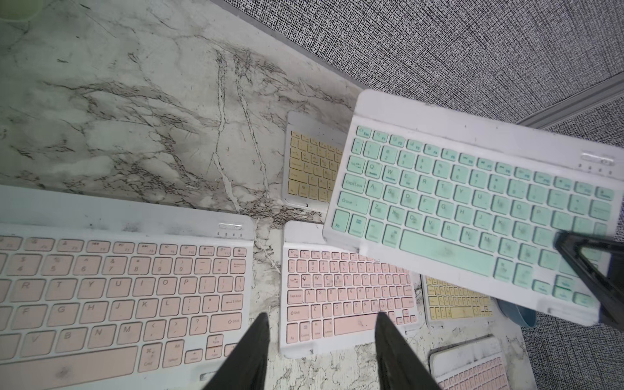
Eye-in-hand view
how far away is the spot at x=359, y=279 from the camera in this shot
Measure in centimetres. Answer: Approximately 32.2 centimetres.
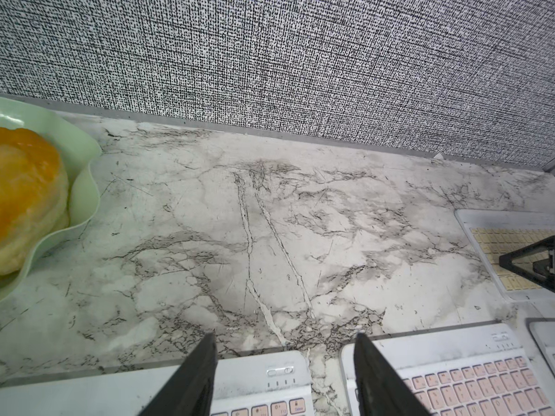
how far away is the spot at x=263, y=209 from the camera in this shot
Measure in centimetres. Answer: Approximately 31.2 centimetres.
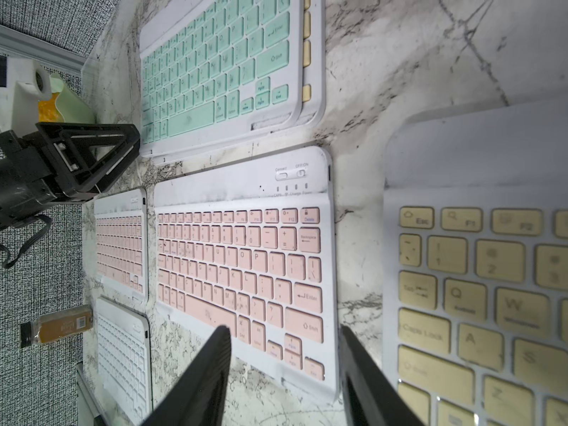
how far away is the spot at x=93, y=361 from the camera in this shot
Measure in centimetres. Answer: Approximately 53.2 centimetres.
